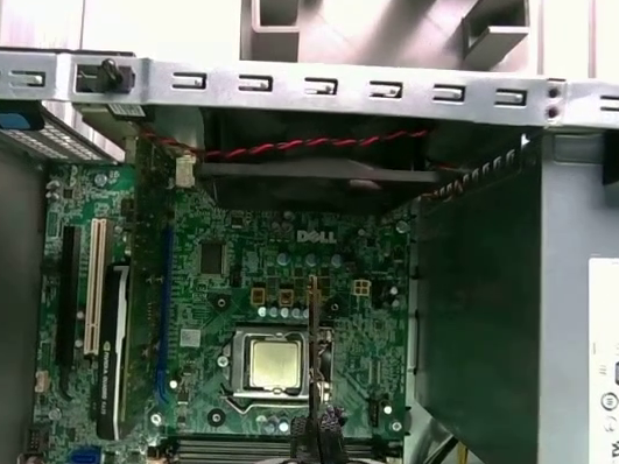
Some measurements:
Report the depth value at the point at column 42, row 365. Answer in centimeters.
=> 28.8 centimeters
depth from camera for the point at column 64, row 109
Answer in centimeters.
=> 20.9 centimeters
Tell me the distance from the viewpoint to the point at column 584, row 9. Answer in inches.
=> 14.1 inches
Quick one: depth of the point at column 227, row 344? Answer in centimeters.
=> 29.8 centimeters
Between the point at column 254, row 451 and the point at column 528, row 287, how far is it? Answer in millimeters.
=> 206 millimeters
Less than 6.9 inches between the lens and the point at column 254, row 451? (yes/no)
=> No
